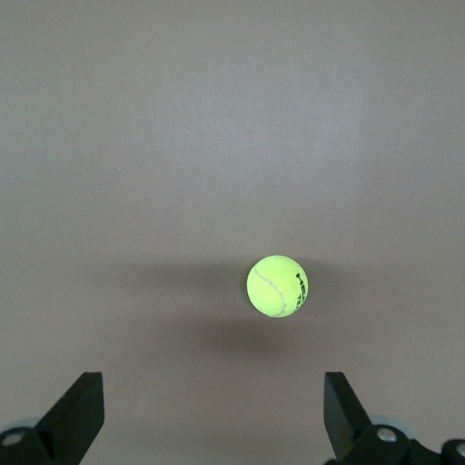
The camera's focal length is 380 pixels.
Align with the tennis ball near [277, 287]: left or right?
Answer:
right
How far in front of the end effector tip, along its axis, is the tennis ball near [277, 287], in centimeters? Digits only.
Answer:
22.4
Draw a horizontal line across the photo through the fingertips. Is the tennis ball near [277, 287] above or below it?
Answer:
above
